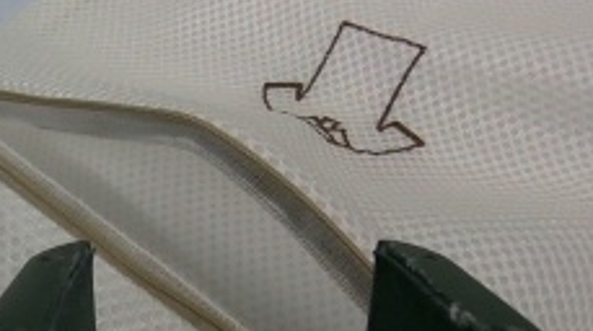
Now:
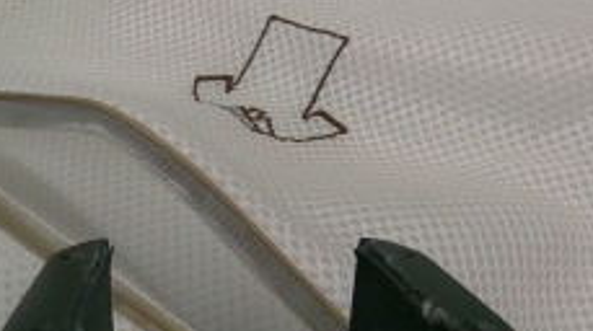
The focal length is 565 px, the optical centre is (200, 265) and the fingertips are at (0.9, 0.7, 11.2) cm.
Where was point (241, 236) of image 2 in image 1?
[324, 243]
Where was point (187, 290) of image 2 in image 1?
[259, 298]
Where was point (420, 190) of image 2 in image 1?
[503, 207]
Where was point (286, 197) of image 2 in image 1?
[366, 209]
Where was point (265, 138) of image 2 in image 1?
[341, 150]
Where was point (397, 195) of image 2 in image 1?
[480, 212]
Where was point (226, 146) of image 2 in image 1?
[303, 156]
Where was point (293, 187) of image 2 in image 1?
[373, 200]
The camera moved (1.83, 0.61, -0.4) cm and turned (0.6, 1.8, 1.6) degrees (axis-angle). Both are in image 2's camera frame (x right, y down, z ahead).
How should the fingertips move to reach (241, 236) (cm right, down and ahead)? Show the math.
Same point in image 1: (324, 243)
Lens distortion: small
Corrected for the turn = (324, 243) rotated by (-0.6, -1.8, -1.6) degrees = (305, 246)
Disparity in x = 305 - 241 = 64 px
Pixels from centre = 305 - 200 = 105 px
Depth = (focal length · move right - pixels from centre · move ahead) / disparity = (565 · 1.83 - 105 · (-0.4)) / 64 = (1033.95 - (-42)) / 64 = 1075.95 / 64 = 16.8 cm
Right of the camera = (x - centre x) · depth / focal length = (241 - 200) · 16.8 / 565 = 1.2 cm
Down from the camera = (y - centre y) · depth / focal length = (236 - 265) · 16.8 / 565 = -0.9 cm
From the fingertips = (right, down, depth) - fingertips = (1.2, -0.9, 16.8) - (0.9, 0.7, 11.2) = (0.3, -1.6, 5.6) cm
Between the fingers? no
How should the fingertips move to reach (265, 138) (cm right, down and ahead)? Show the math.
Same point in image 1: (341, 150)
Lens distortion: small
Corrected for the turn = (341, 150) rotated by (-0.6, -1.8, -1.6) degrees = (319, 153)
Disparity in x = 319 - 265 = 54 px
Pixels from centre = 319 - 200 = 119 px
Depth = (focal length · move right - pixels from centre · move ahead) / disparity = (565 · 1.83 - 119 · (-0.4)) / 54 = (1033.95 - (-47.6)) / 54 = 1081.55 / 54 = 20.0 cm
Right of the camera = (x - centre x) · depth / focal length = (265 - 200) · 20.0 / 565 = 2.3 cm
Down from the camera = (y - centre y) · depth / focal length = (138 - 265) · 20.0 / 565 = -4.5 cm
From the fingertips = (right, down, depth) - fingertips = (2.3, -4.5, 20.0) - (0.9, 0.7, 11.2) = (1.4, -5.2, 8.8) cm
Between the fingers? no
